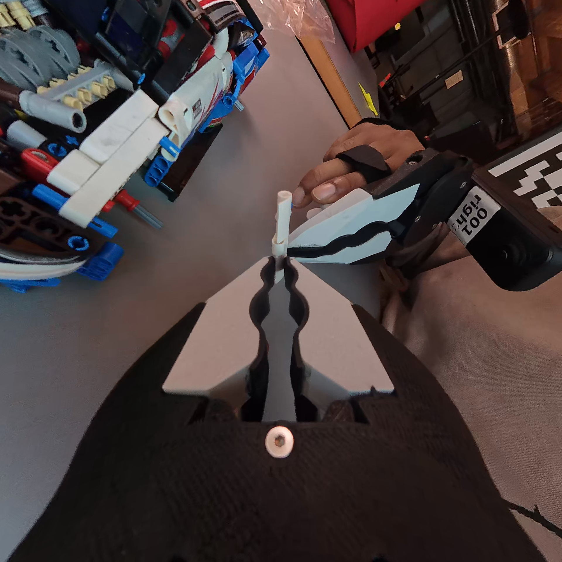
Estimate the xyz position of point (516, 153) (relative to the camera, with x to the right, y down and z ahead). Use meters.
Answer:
(0.607, -0.328, 0.607)

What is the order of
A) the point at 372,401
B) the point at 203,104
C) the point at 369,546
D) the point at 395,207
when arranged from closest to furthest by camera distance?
the point at 369,546
the point at 372,401
the point at 203,104
the point at 395,207

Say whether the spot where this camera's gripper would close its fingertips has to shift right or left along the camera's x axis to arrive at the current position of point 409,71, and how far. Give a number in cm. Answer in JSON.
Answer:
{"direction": "right", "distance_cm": 237.9}

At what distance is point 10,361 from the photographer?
80 millimetres

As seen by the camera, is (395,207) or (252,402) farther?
(395,207)

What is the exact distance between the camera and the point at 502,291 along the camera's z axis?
0.803ft

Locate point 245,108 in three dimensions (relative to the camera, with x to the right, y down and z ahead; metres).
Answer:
(-0.036, -0.178, 0.243)

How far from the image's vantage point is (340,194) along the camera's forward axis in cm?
16.7

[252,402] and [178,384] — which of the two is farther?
[252,402]

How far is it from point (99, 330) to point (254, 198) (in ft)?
0.500

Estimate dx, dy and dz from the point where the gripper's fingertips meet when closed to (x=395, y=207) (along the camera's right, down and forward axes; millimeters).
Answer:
(81, -38, 14)

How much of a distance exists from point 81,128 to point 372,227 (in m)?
0.177

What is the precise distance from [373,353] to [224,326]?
0.167 feet

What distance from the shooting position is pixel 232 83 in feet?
0.579

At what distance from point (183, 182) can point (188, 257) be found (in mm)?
48

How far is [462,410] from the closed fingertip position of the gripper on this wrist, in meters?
0.203

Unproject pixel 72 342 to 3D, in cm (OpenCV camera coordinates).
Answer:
(-8.2, 2.4, 9.3)

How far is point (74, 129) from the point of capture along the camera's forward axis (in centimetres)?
8.4

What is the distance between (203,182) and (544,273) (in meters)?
0.235

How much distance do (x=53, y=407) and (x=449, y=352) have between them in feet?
0.950

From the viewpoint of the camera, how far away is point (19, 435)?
0.077 metres

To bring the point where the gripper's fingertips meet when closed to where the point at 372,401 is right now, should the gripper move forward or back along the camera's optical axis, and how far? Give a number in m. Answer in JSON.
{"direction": "back", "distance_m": 0.091}

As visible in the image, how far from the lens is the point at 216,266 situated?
6.11 inches

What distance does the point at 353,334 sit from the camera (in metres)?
0.082

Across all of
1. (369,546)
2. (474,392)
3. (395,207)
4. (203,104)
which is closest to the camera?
(369,546)

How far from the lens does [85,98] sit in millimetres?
94

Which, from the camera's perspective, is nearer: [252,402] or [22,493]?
[22,493]
